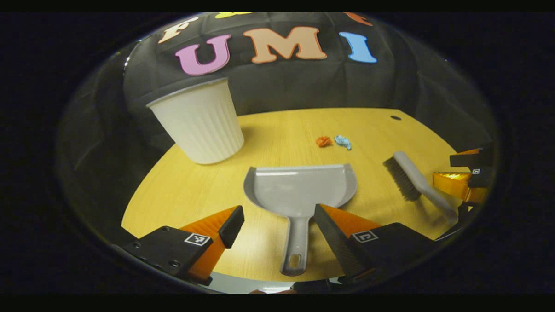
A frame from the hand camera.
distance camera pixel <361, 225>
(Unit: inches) 3.4
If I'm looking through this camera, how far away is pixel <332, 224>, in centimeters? 9.7
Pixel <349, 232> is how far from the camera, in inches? 3.2
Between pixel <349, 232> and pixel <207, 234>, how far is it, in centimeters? 10.1
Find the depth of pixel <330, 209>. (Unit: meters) 0.123
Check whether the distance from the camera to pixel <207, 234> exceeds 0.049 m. Yes
